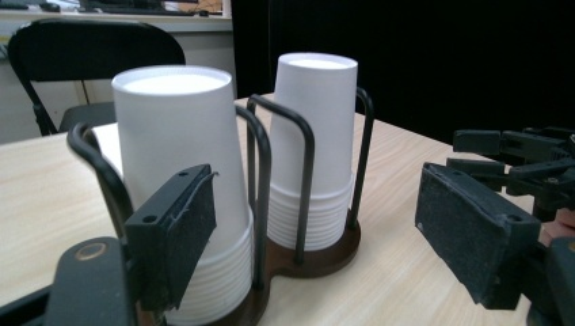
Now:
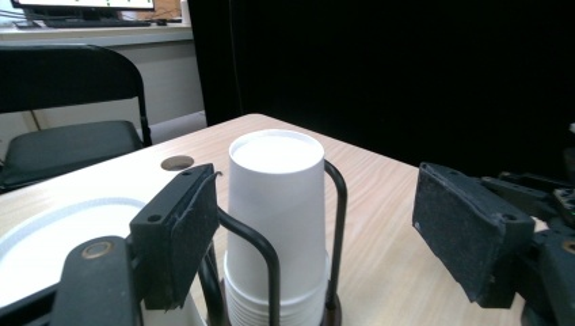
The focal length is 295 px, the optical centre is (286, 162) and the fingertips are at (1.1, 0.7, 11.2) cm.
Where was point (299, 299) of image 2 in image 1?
[327, 196]
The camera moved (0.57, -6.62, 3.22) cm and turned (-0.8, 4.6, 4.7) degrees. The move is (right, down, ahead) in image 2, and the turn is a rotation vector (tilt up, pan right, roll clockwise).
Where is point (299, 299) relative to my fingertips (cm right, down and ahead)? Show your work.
Same point in image 1: (327, 196)
Lens distortion: small
With the camera's turn undone = (327, 196) rotated by (0.8, -4.6, -4.7) degrees = (306, 189)
Parallax in y = 189 − 299 = -110 px
Pixels from centre = 189 − 162 = 27 px
Depth = (focal length × move down − pixels from centre × move ahead) ÷ parallax = (295 × (-6.62) − 27 × 3.22) ÷ (-110) = (-1952.9 − 86.94) ÷ (-110) = -2039.84 ÷ (-110) = 18.5 cm
Right of the camera = (x − centre x) × depth ÷ focal length = (299 − 286) × 18.5 ÷ 295 = 0.8 cm
Down from the camera = (y − centre y) × depth ÷ focal length = (299 − 162) × 18.5 ÷ 295 = 8.6 cm
From the fingertips = (right, down, depth) − fingertips = (0.8, 8.6, 18.5) − (1.1, 0.7, 11.2) = (-0.3, 7.9, 7.3) cm
Between the fingers? no
